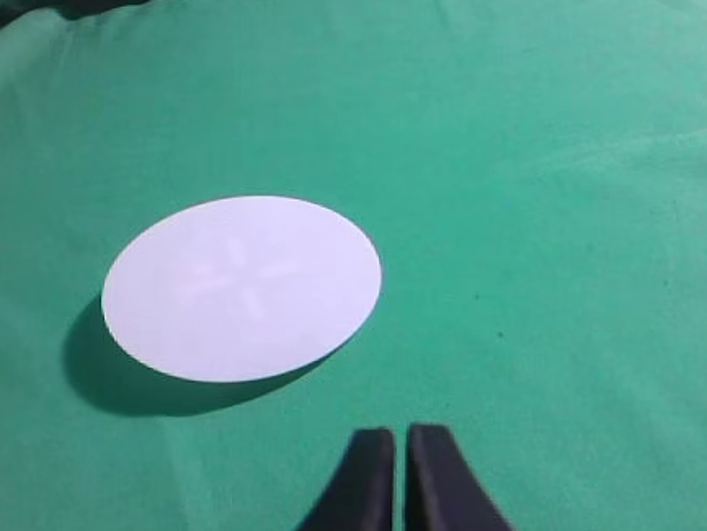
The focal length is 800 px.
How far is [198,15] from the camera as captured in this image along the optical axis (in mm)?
476

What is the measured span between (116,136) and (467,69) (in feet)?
0.562

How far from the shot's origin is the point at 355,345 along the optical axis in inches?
10.40

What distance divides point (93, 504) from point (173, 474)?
2.4 cm

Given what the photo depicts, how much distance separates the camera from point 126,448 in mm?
250

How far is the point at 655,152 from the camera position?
31.6cm

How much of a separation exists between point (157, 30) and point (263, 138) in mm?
142

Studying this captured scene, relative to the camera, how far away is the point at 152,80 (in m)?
0.427

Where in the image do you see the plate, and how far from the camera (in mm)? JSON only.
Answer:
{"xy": [244, 290], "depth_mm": 282}

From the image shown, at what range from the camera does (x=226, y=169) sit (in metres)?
0.356

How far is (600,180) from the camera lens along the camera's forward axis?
1.015 feet

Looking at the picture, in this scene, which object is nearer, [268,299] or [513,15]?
[268,299]

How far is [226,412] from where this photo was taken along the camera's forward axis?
0.253 metres

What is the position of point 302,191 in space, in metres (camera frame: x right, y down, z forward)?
(-0.021, -0.030, 0.334)

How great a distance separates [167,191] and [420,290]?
131 millimetres

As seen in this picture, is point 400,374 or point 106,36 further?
point 106,36

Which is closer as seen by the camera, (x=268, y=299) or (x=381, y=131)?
(x=268, y=299)

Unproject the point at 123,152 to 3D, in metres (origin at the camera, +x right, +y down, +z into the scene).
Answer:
(-0.106, -0.052, 0.379)
